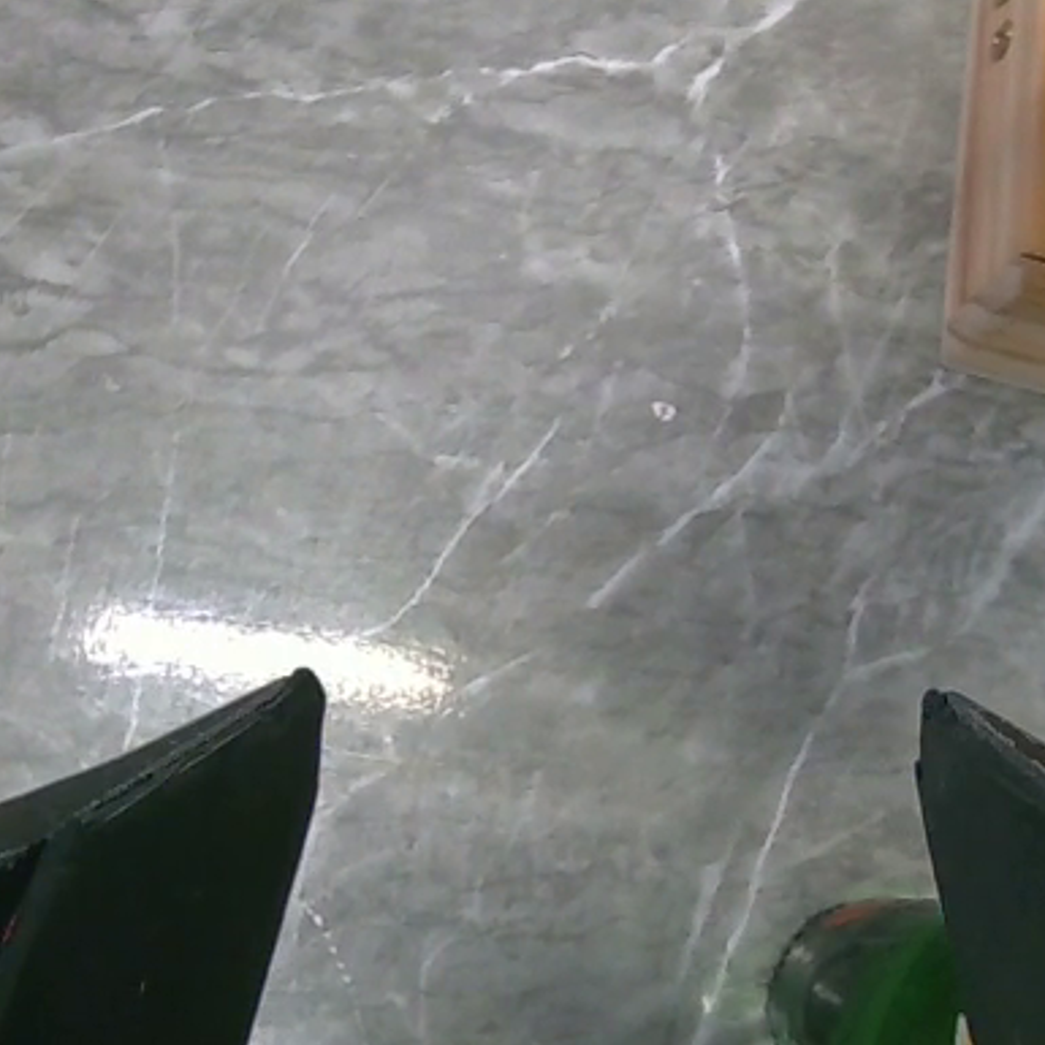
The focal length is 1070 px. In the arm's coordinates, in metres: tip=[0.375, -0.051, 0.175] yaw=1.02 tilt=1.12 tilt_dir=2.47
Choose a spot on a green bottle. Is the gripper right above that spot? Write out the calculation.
Green bottle: at (869, 1032)
Going straight down, the gripper lands at: (502, 770)
Error right in the image ≈ 0.078 m
Error up in the image ≈ -0.061 m
Image right, in the arm's axes = (cos(yaw), sin(yaw)) = (cos(1.02), sin(1.02)) = (0.523, 0.852)
Image up, in the arm's axes = (-sin(yaw), cos(yaw)) = (-0.852, 0.523)
Move = error right × image right + error up × image up = 0.078 × (0.523, 0.852) + (-0.061) × (-0.852, 0.523) = (0.093, 0.035) m
Target = tip + move = (0.375, -0.051) + (0.093, 0.035) = (0.468, -0.016) m
Length of the move = √(0.093² + 0.035²) = 0.099 m
Lined up (within 0.02 m)? 0.099 ≥ 0.02, so no
